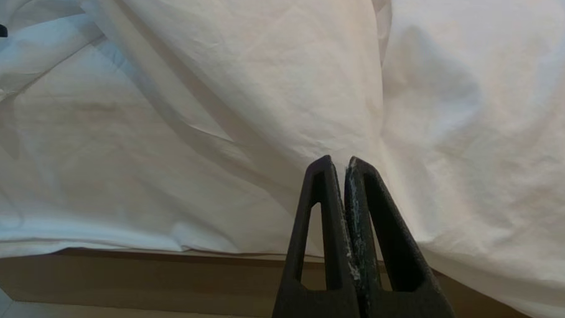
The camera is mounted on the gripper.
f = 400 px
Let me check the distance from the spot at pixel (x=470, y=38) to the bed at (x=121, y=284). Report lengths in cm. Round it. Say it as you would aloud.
seventy centimetres

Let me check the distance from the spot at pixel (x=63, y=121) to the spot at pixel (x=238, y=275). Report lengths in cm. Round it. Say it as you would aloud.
thirty-four centimetres

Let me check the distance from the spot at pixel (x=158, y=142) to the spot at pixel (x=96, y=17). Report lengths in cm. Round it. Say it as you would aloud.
fourteen centimetres

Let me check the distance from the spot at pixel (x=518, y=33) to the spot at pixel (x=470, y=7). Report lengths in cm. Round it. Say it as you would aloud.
five centimetres

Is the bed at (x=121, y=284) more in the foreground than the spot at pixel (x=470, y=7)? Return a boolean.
false

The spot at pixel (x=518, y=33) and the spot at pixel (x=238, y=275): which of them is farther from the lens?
the spot at pixel (x=238, y=275)

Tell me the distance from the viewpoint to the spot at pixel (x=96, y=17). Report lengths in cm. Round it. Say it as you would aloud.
thirty-eight centimetres

